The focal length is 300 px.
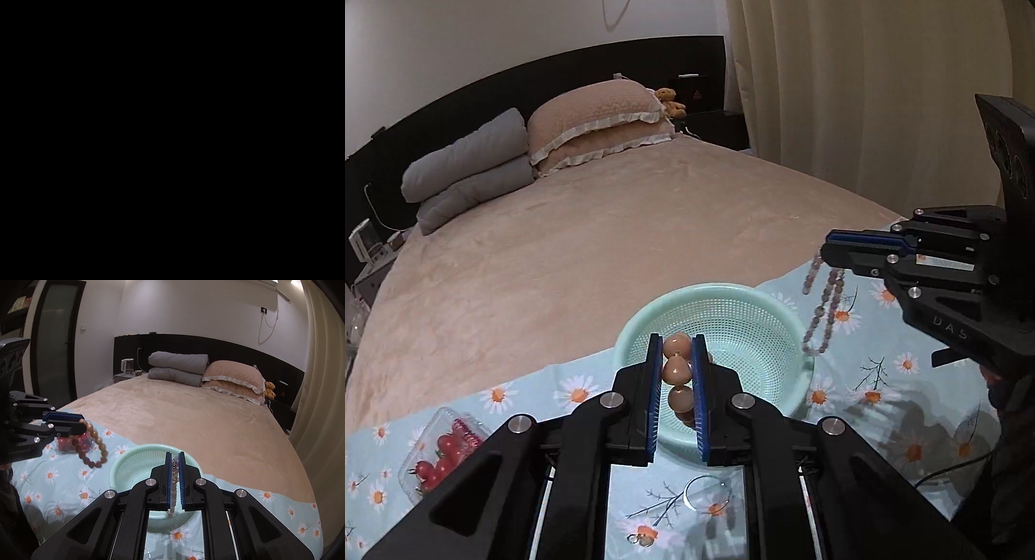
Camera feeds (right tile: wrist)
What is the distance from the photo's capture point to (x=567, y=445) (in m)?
0.055

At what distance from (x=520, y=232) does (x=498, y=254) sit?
101 mm

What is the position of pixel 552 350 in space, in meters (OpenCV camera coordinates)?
(-0.202, 0.105, 0.399)

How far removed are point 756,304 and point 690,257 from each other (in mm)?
216

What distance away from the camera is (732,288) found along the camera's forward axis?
36.7 cm

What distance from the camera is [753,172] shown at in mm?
878

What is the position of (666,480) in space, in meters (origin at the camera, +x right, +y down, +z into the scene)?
(-0.022, 0.211, 0.260)

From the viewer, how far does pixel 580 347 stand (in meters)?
0.401

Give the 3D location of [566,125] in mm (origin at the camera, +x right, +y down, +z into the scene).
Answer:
(-545, -686, 1110)

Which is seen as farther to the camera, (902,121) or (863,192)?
(863,192)

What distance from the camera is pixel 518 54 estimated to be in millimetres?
1060

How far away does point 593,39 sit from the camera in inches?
48.45

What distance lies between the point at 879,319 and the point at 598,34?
6.185 ft

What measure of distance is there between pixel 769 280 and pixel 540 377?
37.4cm

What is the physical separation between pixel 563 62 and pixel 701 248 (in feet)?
4.789

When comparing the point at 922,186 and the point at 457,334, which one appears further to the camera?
the point at 922,186

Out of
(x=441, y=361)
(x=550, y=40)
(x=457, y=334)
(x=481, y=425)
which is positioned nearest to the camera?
(x=481, y=425)

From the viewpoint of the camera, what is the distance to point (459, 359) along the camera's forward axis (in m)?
0.389

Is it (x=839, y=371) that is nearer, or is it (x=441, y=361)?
(x=839, y=371)

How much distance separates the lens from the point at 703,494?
24.6 centimetres

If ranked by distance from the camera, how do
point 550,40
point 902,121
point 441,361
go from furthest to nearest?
1. point 550,40
2. point 902,121
3. point 441,361

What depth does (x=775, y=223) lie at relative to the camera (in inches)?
24.15

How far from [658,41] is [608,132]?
0.812 metres
